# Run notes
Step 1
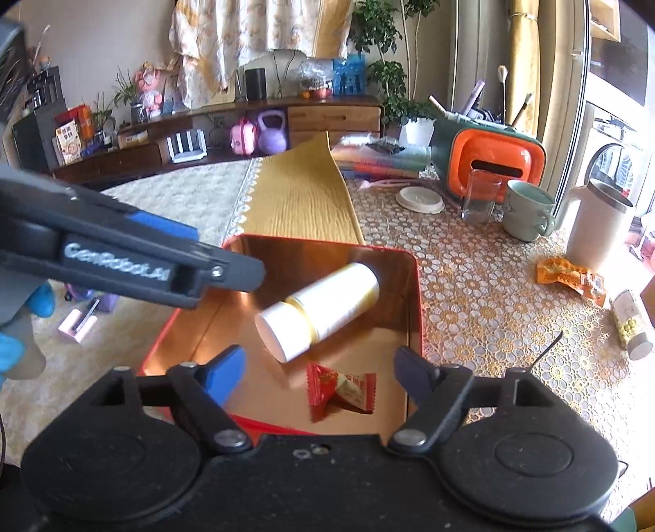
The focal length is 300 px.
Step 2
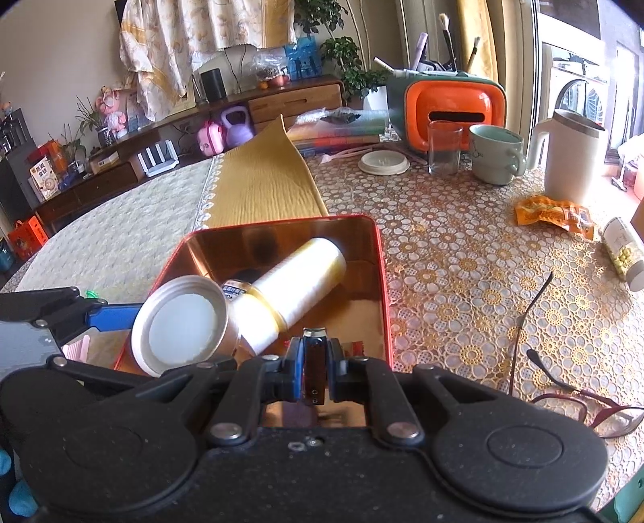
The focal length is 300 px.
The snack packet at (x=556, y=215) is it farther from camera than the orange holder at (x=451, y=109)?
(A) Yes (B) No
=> B
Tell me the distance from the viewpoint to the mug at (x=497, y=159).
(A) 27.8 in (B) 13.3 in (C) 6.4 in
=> B
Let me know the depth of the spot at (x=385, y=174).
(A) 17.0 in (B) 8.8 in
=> A
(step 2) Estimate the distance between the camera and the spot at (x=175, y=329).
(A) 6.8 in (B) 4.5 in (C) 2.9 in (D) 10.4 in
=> A
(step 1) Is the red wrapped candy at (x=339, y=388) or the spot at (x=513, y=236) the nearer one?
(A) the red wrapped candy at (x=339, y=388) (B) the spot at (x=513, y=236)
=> A
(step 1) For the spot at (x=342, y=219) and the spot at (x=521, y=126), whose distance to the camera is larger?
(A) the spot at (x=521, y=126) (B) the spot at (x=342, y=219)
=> A
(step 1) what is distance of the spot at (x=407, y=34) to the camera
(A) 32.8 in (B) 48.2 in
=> B
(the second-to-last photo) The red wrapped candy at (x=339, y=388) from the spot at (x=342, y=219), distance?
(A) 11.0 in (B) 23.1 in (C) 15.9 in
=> A
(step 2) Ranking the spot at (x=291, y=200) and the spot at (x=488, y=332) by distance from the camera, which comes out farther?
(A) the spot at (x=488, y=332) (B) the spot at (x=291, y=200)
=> B
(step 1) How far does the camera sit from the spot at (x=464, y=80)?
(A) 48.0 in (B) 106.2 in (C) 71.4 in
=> A
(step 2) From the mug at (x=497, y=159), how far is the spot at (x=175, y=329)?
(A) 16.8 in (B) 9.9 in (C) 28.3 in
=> A
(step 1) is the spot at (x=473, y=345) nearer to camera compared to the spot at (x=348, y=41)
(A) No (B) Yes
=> B
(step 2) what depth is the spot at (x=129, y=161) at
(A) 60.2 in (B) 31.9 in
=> A
